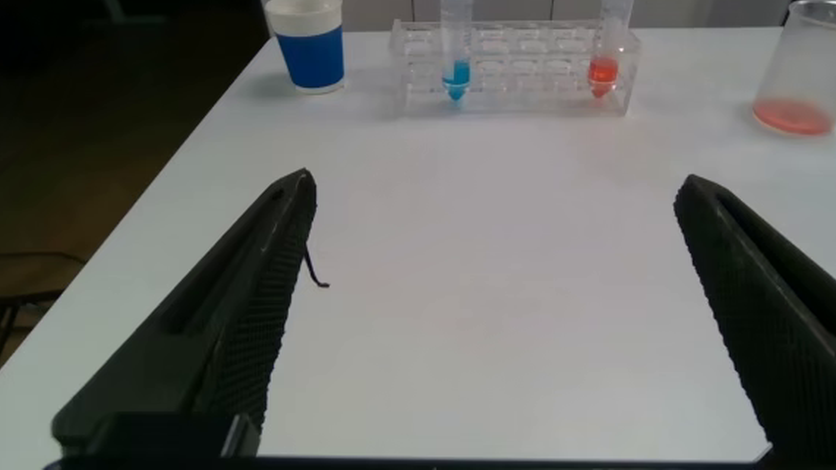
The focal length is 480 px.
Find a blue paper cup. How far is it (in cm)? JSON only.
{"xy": [315, 62], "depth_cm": 49.9}
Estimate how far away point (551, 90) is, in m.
0.475
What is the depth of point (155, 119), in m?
2.064
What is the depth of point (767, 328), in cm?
8.2
